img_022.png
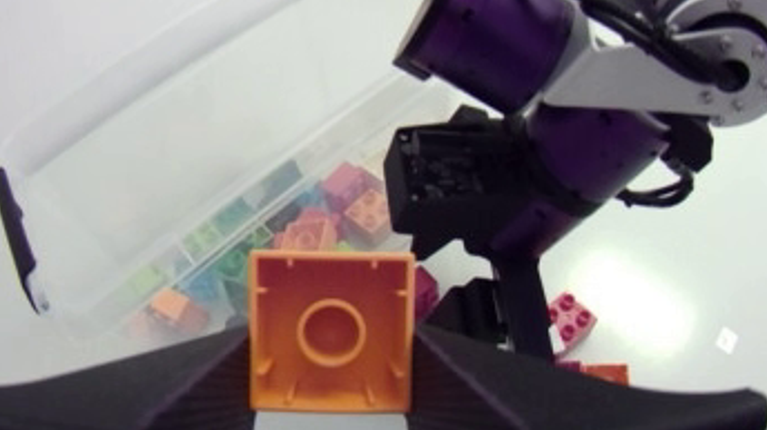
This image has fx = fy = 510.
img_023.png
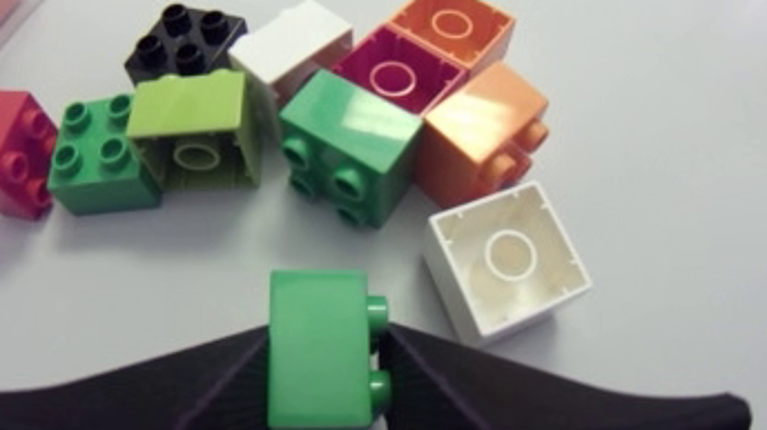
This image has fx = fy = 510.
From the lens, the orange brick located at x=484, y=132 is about 4.7 in away.
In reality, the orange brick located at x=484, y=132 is 1.0 in wide.
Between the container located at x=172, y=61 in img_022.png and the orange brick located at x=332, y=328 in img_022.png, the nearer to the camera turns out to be the orange brick.
